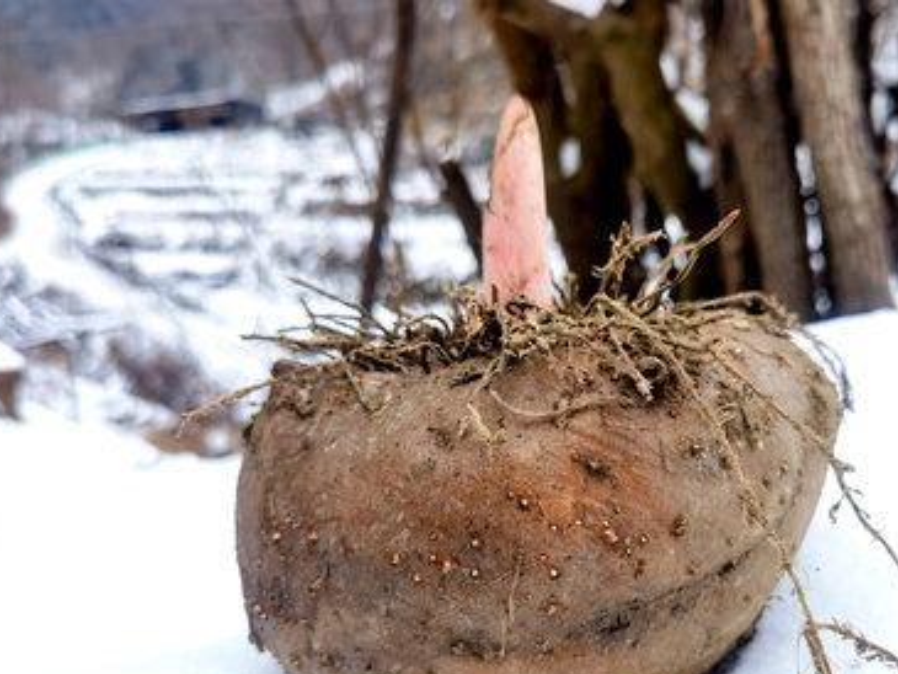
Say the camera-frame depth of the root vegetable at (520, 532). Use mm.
419 mm

